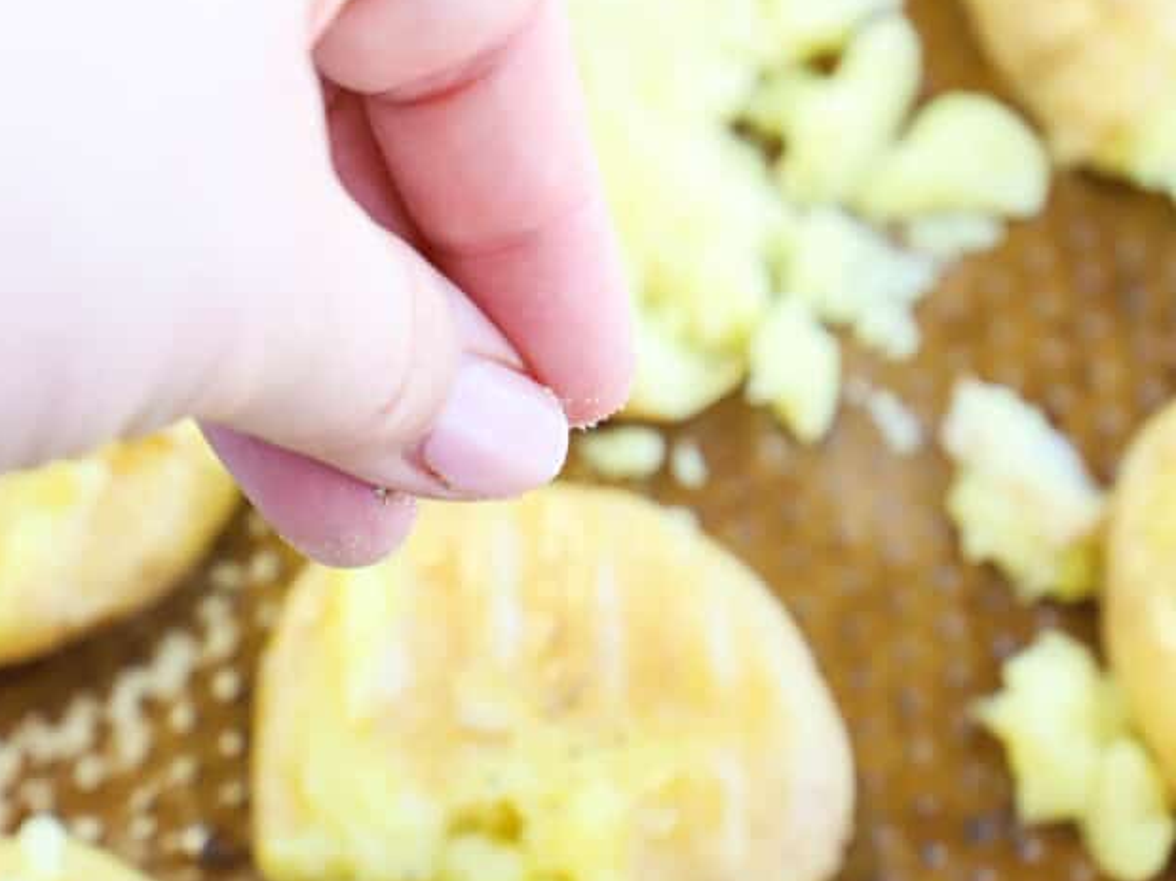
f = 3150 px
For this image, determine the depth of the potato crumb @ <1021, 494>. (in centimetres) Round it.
28 centimetres
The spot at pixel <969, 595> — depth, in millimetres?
278 millimetres
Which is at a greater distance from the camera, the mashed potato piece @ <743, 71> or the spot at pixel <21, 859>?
The mashed potato piece @ <743, 71>
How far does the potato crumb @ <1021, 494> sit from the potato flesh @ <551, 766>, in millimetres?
50 millimetres
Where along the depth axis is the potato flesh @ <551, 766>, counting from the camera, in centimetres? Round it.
26 centimetres
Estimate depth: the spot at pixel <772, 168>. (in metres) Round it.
0.30 metres
